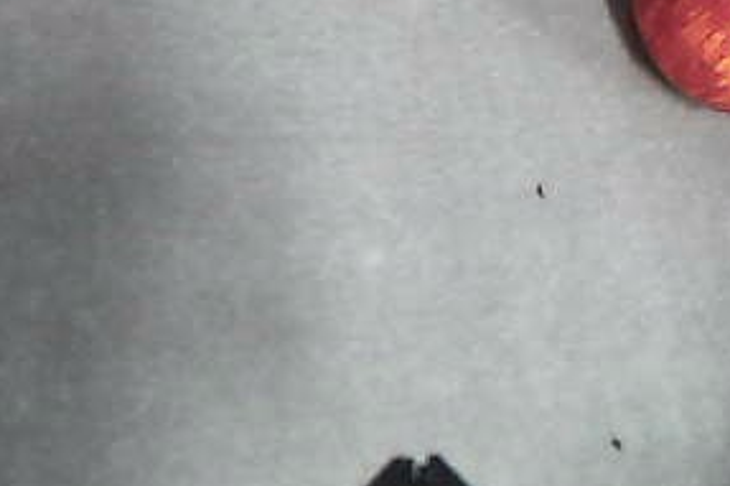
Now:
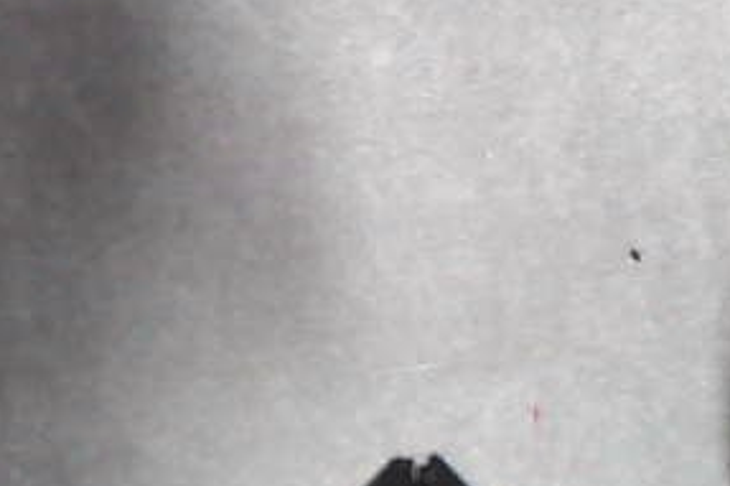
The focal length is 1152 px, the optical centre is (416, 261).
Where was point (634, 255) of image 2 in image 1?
[615, 444]
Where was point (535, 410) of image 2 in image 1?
out of view
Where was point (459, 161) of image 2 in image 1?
[447, 356]
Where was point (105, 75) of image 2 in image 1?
[114, 280]
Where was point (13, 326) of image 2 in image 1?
out of view
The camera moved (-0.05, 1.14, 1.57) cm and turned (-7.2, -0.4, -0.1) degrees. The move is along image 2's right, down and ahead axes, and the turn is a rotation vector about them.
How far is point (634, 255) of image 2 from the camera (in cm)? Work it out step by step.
Match in image 1: (615, 444)
Lens distortion: small
Without the rotation = (615, 444) rotated by (7.2, 0.4, 0.1) degrees = (621, 298)
Shift in y = 298 − 255 = 43 px
Pixels from centre = 298 − 261 = 37 px
Depth = (focal length × move down − pixels from centre × move ahead) ÷ shift = (1152 × 1.14 − 37 × 1.57) ÷ 43 = (1313.28 − 58.09) ÷ 43 = 1255.19 ÷ 43 = 29.2 cm
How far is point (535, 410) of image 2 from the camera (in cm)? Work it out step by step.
Match in image 1: out of view, so can't triangulate
Depth by eye ≈ 27.8 cm
